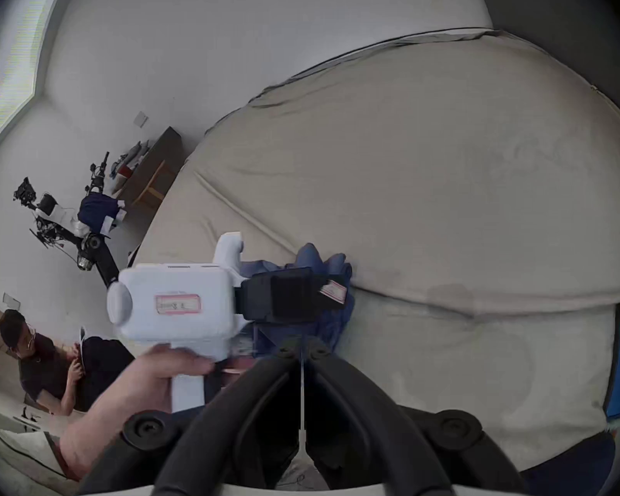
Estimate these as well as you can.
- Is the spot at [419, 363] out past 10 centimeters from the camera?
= Yes.
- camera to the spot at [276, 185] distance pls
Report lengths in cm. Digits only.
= 50
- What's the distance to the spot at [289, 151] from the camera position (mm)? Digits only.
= 559
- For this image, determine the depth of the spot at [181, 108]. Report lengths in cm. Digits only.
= 124
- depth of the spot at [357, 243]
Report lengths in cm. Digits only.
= 32
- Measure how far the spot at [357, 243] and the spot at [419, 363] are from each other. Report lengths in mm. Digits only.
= 187
